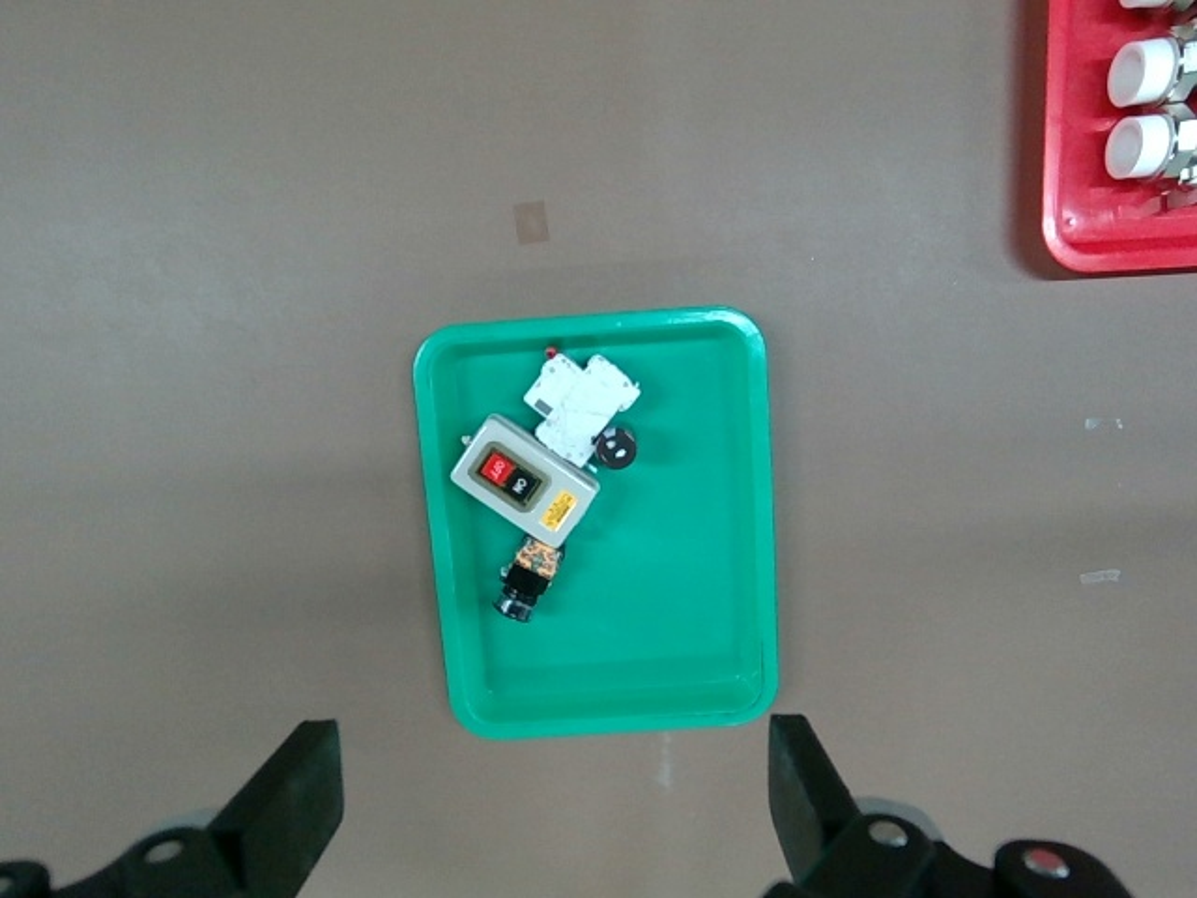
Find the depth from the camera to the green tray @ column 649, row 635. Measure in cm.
59.8 cm from the camera.
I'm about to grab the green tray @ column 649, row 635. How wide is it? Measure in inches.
Something like 10.3 in.
